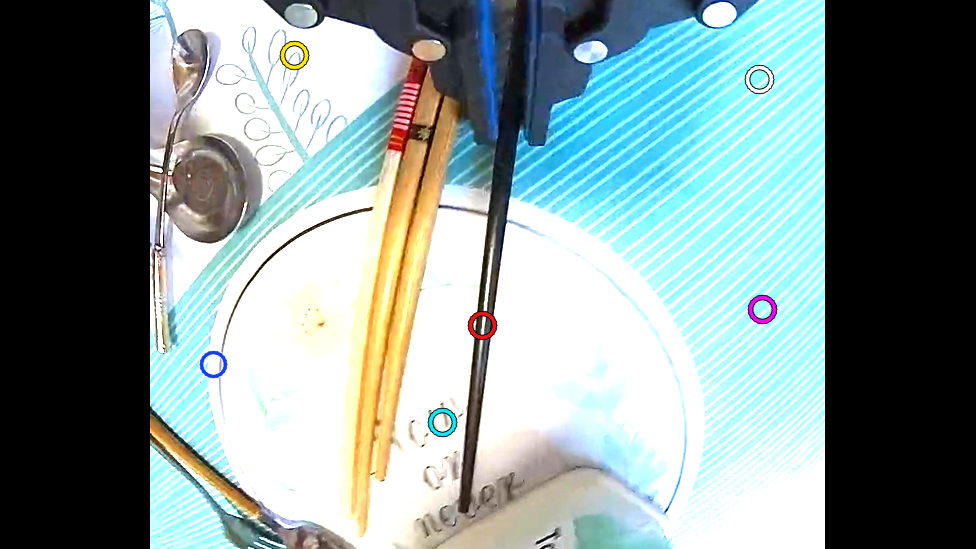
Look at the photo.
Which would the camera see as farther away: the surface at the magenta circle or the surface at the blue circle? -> the surface at the blue circle
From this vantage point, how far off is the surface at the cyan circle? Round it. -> 0.17 metres
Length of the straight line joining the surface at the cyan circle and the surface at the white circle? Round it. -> 0.20 metres
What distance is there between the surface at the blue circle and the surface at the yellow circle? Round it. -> 0.15 metres
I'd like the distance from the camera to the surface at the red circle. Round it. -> 0.16 metres
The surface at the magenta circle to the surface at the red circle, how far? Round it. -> 0.12 metres
